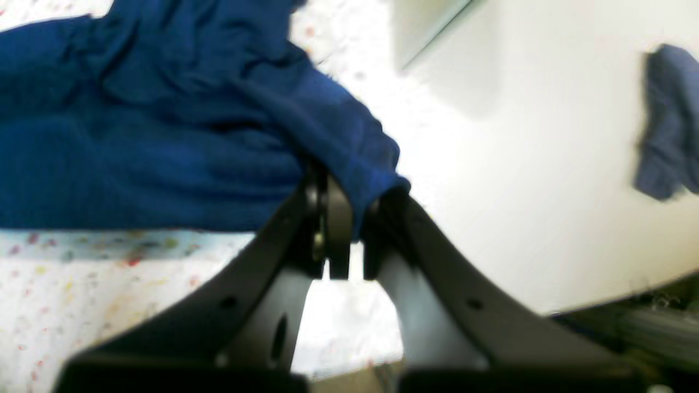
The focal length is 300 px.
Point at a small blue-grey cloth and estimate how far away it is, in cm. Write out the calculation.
Location: (667, 121)
Edges: (666, 44), (666, 200)
Apparent size = 200 - 44 = 156 px
Actual size: about 28.9 cm
Distance = focal length * actual size / apparent size = 300 * 28.9 / 156 = 55.6 cm
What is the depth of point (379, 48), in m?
0.409
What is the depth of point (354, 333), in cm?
40.1
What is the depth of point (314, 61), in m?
0.386
